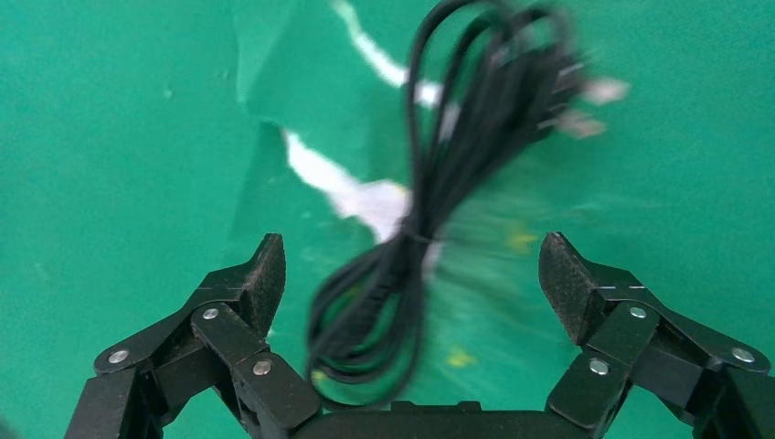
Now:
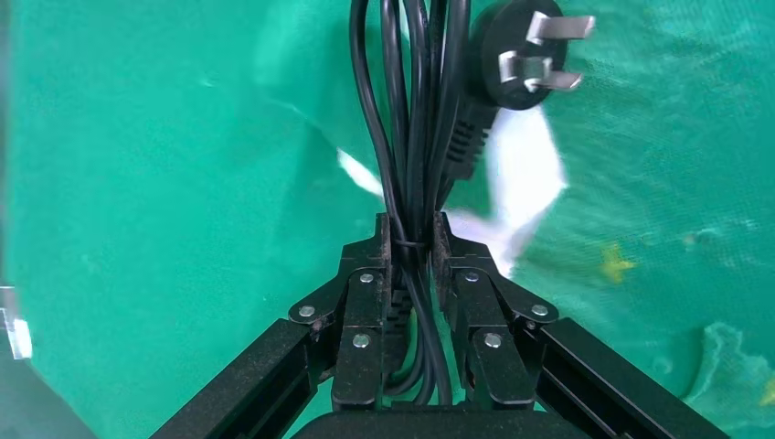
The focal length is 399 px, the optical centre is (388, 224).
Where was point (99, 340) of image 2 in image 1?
[47, 351]
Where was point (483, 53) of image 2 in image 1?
moved
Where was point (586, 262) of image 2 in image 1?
[499, 241]
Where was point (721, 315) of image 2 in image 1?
hidden
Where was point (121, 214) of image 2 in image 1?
[78, 219]
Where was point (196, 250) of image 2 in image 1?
[154, 250]
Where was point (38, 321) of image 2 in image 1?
out of view
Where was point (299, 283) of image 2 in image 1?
hidden
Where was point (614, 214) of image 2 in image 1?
[519, 199]
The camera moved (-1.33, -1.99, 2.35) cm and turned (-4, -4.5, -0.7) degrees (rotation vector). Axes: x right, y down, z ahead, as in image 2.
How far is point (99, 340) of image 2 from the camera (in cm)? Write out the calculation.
In image 1: (47, 351)
Lens distortion: small
Without the rotation = (47, 351) rotated by (4, 4.5, 0.7) degrees = (102, 311)
Parallax in y = 311 − 340 = -29 px
Pixels from centre = 311 − 224 = 87 px
Depth = (focal length × move down − pixels from centre × move ahead) / parallax = (399 × (-1.99) − 87 × 2.35) / (-29) = (-794.01 − 204.45) / (-29) = -998.46 / (-29) = 34.4 cm
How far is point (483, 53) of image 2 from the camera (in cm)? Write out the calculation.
In image 1: it moved, so can't triangulate
Estimated depth ≈ 13.4 cm
